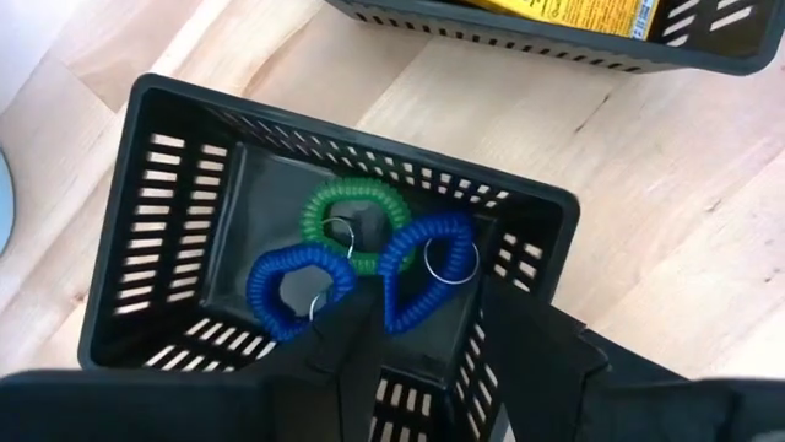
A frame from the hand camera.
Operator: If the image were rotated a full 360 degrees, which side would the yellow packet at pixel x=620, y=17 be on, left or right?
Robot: right
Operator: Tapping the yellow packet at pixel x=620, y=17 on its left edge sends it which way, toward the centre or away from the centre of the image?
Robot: away from the centre
